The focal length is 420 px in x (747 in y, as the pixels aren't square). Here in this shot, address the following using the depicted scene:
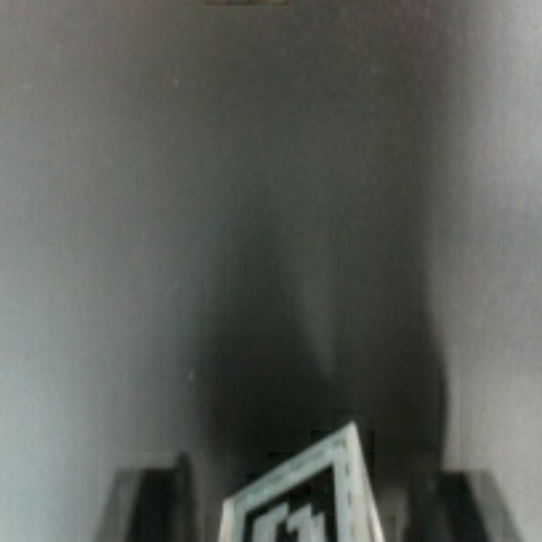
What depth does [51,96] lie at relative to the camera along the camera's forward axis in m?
0.080

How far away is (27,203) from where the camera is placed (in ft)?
0.278

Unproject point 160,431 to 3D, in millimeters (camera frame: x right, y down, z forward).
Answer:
(-24, 20, 93)

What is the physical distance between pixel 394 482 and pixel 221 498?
1.52 inches

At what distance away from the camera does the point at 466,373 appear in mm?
86

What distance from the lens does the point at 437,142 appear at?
7.8 cm

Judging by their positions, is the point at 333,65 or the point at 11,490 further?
the point at 11,490

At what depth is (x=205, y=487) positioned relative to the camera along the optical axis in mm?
95

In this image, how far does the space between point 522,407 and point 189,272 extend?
0.070 metres

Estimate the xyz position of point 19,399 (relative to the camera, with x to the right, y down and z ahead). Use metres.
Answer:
(-0.056, 0.016, 0.094)

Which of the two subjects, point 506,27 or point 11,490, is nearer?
point 506,27

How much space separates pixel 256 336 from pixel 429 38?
0.149 feet

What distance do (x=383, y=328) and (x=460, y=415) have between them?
20mm

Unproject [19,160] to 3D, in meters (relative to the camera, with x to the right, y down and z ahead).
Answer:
(-0.049, -0.012, 0.083)

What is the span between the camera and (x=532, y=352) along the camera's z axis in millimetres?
84

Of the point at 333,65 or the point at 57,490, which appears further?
the point at 57,490

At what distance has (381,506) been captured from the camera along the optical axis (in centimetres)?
9.1

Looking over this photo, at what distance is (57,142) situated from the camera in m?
0.082

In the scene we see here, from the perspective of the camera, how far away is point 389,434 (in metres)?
0.090
